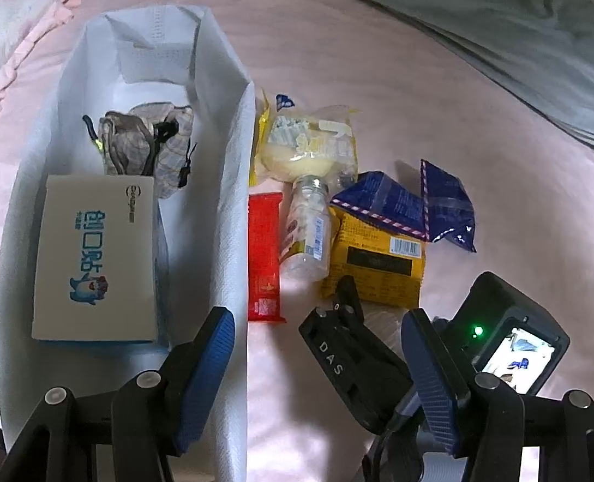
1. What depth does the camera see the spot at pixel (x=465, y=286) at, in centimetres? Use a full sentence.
From the lens, the spot at pixel (x=465, y=286) is about 28.5 cm away.
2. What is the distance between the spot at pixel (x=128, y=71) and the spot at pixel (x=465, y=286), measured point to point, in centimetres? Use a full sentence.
In the real scene, the spot at pixel (x=128, y=71) and the spot at pixel (x=465, y=286) are separated by 37.2 cm, point to point.
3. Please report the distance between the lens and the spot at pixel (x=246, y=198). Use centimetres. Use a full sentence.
The spot at pixel (x=246, y=198) lies at roughly 16.4 cm from the camera.
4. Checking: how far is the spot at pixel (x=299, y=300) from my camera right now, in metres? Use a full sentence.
Measured from the camera, the spot at pixel (x=299, y=300) is 0.246 m away.
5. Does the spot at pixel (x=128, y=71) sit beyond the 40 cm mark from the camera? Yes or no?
No.
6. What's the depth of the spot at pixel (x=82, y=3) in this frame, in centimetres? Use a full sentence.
In this image, the depth of the spot at pixel (x=82, y=3) is roughly 31.5 cm.
